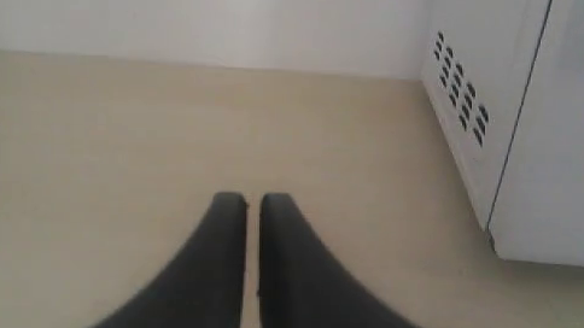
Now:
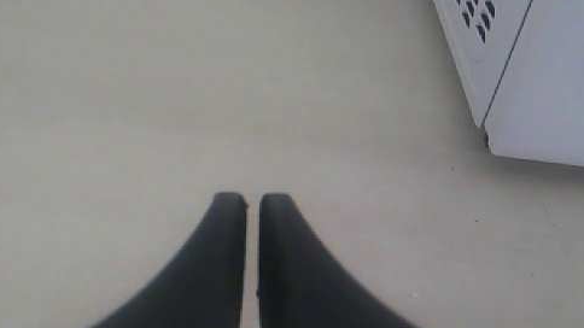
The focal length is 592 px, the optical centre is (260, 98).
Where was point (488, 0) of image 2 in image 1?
[481, 105]
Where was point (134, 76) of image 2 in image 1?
[141, 187]
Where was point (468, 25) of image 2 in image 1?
[466, 130]
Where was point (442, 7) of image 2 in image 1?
[440, 111]
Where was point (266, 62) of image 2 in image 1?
[270, 168]
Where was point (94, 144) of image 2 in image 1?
[102, 259]
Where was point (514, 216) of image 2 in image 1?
[528, 323]
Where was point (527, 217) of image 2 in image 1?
[541, 324]
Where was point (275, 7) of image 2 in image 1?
[278, 113]
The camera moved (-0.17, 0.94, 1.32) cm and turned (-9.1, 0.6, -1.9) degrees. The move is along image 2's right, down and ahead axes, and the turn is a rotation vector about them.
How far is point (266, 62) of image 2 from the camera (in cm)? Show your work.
Match in image 1: (270, 168)
Lens distortion: small
Corrected for the turn = (270, 168) rotated by (9.1, -0.6, 1.9) degrees = (263, 74)
Disparity in y = 74 - 62 = 12 px
Pixels from centre = 74 - 98 = -24 px
Depth = (focal length * move down - pixels from centre * move ahead) / disparity = (592 * 0.94 - (-24) * 1.32) / 12 = (556.48 - (-31.68)) / 12 = 588.16 / 12 = 49.0 cm
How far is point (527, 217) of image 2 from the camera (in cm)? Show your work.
Match in image 1: (541, 324)
Lens distortion: small
Corrected for the turn = (541, 324) rotated by (9.1, -0.6, 1.9) degrees = (515, 229)
Disparity in x = 515 - 527 = -12 px
Pixels from centre = 515 - 260 = 255 px
Depth = (focal length * move right - pixels from centre * move ahead) / disparity = (592 * (-0.17) - 255 * 1.32) / (-12) = (-100.64 - 336.6) / (-12) = -437.24 / (-12) = 36.4 cm
